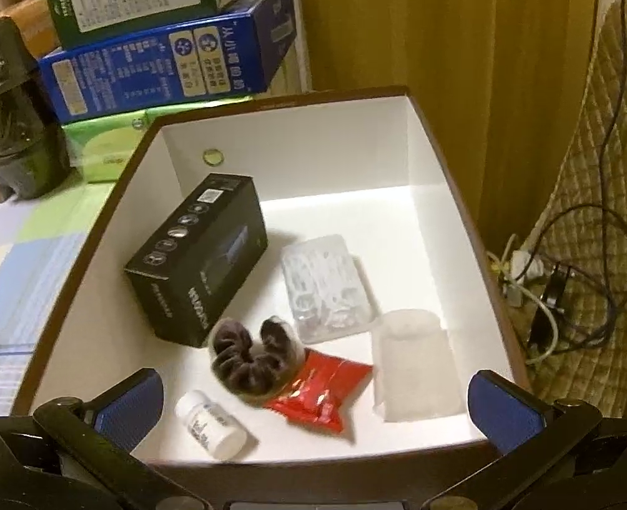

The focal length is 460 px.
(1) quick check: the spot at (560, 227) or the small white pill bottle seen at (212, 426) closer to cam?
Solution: The small white pill bottle seen at (212, 426)
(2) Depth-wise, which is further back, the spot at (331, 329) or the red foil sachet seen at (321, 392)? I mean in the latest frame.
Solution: The spot at (331, 329)
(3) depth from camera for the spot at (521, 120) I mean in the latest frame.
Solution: 75.5 cm
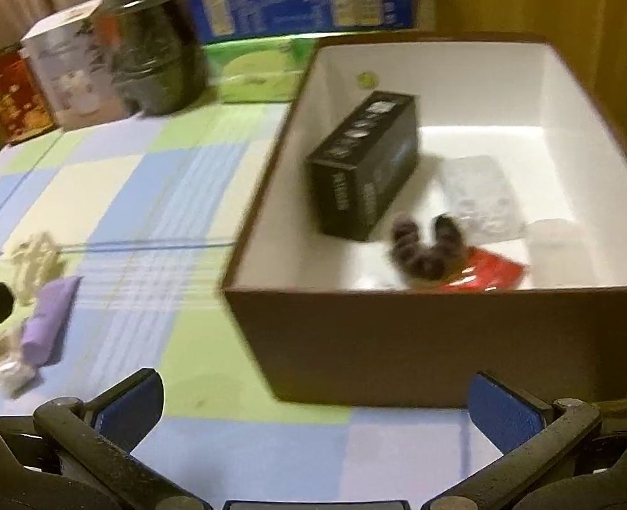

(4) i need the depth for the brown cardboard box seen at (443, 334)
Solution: 22.2 cm
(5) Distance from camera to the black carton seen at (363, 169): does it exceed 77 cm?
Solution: No
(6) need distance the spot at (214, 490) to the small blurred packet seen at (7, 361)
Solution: 21.4 cm
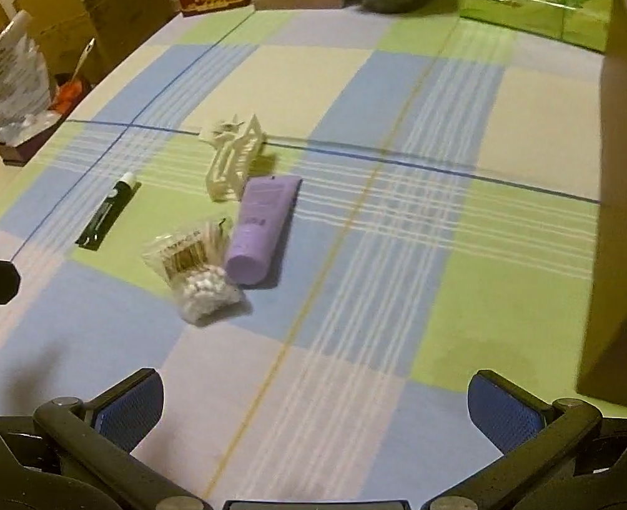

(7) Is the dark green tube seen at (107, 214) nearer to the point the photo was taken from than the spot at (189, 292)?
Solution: No
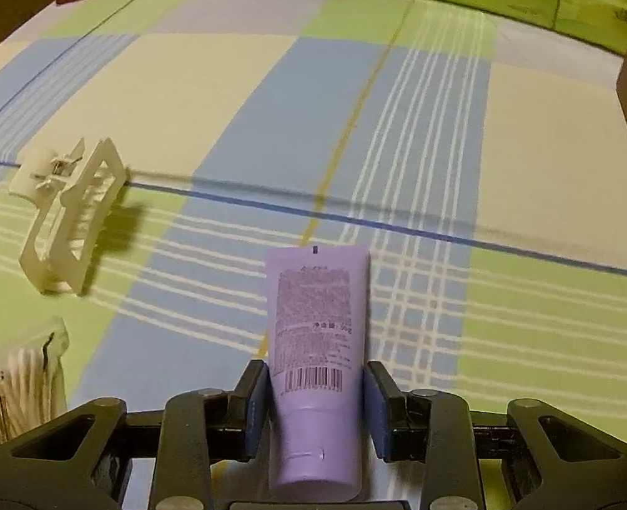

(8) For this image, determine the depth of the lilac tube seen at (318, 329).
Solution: 14.0 cm
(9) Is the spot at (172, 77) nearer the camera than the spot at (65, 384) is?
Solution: No
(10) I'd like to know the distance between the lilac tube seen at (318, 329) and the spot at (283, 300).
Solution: 1.7 cm
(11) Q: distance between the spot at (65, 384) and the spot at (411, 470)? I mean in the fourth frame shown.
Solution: 14.0 cm
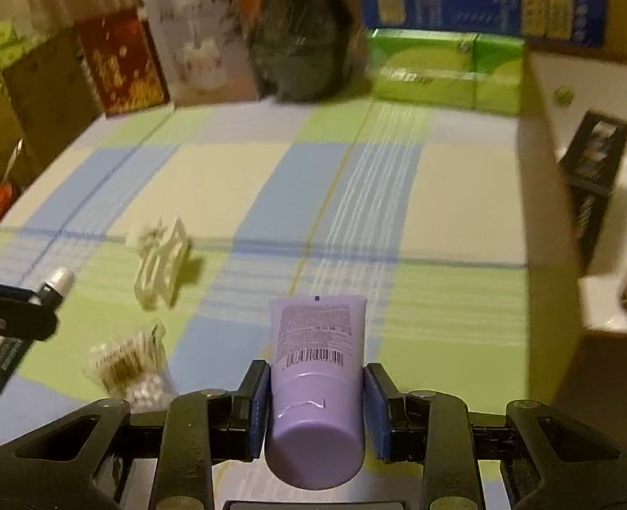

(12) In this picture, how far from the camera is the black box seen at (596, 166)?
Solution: 28.1 cm
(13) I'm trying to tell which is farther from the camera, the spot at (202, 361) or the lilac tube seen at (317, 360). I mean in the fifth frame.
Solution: The spot at (202, 361)
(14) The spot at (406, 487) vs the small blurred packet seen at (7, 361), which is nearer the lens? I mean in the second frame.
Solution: The spot at (406, 487)
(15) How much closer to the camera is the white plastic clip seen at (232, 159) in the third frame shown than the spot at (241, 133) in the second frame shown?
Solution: 20.0 cm
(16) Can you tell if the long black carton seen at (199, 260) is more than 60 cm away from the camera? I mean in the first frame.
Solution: No
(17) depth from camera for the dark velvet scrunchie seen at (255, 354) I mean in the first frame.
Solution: 31.2 cm
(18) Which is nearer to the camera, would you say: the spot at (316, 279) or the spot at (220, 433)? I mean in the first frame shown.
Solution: The spot at (220, 433)
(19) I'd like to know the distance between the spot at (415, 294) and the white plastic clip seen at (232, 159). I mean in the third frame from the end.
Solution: 17.9 cm
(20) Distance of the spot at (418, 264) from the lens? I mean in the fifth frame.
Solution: 35.5 cm
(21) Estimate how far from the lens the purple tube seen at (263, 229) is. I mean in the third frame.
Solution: 31.1 cm
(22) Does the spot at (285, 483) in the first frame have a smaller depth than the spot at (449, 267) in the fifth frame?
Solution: Yes
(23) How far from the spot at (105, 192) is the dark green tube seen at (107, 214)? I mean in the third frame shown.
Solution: 4.9 cm
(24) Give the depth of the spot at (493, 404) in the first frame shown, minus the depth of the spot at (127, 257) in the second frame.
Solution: -32.9 cm
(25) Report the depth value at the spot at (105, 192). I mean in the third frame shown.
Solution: 41.4 cm
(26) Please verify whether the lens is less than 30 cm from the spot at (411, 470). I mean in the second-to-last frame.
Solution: Yes
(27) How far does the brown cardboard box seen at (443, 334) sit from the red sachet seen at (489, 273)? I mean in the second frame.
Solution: 12.0 cm
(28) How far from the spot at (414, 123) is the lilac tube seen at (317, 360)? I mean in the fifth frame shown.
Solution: 43.9 cm
